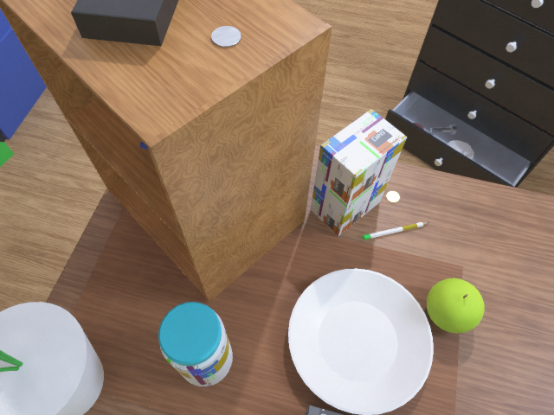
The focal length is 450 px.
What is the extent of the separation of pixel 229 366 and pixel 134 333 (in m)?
0.14

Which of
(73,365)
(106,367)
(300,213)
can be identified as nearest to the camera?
(73,365)

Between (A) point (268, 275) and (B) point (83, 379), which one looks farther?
(A) point (268, 275)

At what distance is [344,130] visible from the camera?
565 mm

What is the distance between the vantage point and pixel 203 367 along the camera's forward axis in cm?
46.4

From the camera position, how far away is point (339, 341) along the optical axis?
591 millimetres

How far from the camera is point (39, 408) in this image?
1.450 feet

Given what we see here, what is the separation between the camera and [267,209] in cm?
54.7

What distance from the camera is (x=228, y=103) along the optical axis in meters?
0.35

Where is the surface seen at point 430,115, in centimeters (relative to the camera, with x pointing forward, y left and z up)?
(186.8, -63.4, 38.0)

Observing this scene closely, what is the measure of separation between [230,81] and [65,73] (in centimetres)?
26.4

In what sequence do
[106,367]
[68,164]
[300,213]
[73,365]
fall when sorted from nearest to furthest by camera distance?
[73,365], [106,367], [300,213], [68,164]

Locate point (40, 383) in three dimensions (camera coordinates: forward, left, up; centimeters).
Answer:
(45.3, 23.7, -17.6)

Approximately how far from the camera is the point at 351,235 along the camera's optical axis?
0.67 meters

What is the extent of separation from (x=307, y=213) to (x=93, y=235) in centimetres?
32.1

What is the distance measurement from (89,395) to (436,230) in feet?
1.69

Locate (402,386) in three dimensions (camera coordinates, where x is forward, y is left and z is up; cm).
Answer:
(55.3, -15.4, -21.8)

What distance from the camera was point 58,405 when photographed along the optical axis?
0.44 metres

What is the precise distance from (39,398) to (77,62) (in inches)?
12.78

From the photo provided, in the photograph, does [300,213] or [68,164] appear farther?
[68,164]

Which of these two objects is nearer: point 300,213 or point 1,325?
point 1,325

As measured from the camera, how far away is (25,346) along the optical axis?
471 millimetres

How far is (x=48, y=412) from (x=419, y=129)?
1.51 metres
